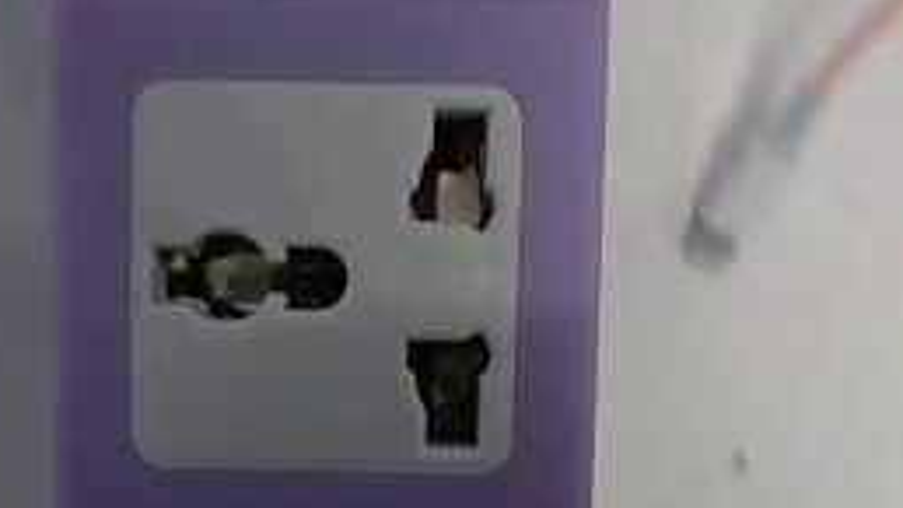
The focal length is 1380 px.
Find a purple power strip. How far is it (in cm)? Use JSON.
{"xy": [320, 12], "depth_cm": 11.4}
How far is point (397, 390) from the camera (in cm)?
11.9
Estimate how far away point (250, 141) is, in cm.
11.5
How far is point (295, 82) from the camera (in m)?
0.115
